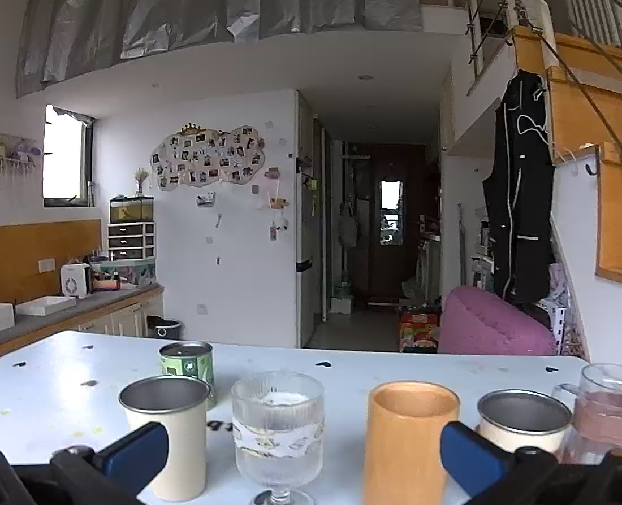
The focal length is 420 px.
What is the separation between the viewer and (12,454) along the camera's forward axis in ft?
1.12

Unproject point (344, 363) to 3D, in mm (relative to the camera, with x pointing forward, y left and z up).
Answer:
(687, -56, -185)

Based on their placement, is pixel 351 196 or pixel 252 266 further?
pixel 351 196

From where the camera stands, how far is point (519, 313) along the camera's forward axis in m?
0.94

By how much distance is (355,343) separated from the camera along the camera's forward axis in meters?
3.13

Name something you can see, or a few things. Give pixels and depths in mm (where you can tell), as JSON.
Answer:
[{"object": "stemmed ribbed glass", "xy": [279, 438]}, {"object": "clear mug", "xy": [610, 409]}, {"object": "wooden cup", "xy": [406, 455], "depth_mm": 249}, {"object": "metal-rimmed mug", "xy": [522, 421]}]

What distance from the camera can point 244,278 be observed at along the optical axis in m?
2.90

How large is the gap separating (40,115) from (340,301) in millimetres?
3238

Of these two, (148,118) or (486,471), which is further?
(148,118)

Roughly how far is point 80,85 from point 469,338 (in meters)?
2.52

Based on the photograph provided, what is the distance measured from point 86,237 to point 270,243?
1.41m

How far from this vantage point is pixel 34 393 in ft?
1.69

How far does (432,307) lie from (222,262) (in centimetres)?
151.7

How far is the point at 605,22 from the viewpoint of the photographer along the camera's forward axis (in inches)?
41.63

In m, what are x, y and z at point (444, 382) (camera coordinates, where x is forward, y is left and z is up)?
(0.591, -0.203, -0.191)

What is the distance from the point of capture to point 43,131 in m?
2.35

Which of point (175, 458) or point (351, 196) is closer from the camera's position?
point (175, 458)

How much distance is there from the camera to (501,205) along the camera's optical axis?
3.781ft
